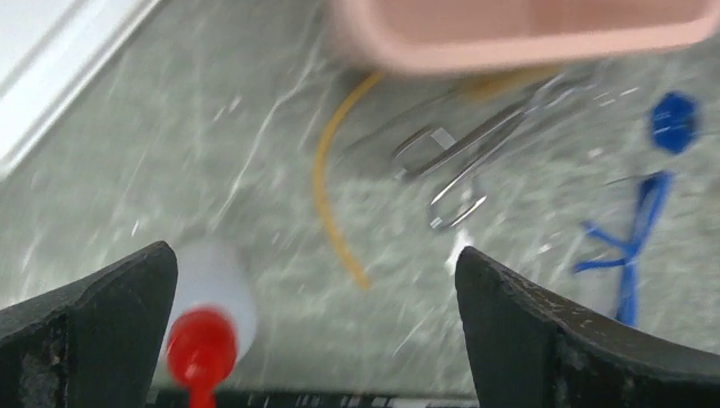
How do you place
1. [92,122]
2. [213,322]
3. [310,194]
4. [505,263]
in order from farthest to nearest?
[505,263] → [310,194] → [92,122] → [213,322]

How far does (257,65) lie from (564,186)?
27.8 centimetres

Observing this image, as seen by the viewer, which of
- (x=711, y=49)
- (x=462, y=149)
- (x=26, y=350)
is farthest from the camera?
(x=711, y=49)

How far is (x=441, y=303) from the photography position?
1.363 ft

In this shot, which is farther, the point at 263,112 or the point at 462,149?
the point at 462,149

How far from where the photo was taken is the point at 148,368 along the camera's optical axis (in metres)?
0.124

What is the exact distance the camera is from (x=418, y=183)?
39.4 centimetres

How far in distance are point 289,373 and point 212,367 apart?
17.4 centimetres

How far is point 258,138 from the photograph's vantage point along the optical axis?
0.352 metres

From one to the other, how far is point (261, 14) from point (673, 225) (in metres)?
0.419

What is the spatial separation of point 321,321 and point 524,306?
30.5cm

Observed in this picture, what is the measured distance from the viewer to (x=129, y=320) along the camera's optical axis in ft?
0.365

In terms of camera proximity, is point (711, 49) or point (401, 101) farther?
point (711, 49)

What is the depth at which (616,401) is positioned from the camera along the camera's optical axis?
0.217 feet

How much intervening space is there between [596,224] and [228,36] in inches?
13.79

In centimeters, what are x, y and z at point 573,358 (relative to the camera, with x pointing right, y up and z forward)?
(3.2, -2.4, 7.7)

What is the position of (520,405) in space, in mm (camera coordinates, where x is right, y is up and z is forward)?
(31, -39, 99)

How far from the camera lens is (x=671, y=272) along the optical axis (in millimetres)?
485

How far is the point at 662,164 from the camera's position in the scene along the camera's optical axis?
463mm

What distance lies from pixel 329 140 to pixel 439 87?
0.097 metres

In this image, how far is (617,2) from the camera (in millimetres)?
320

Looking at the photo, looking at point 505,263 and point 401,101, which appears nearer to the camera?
point 401,101

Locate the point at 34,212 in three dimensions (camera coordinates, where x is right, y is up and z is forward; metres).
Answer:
(-0.216, -0.005, 0.315)
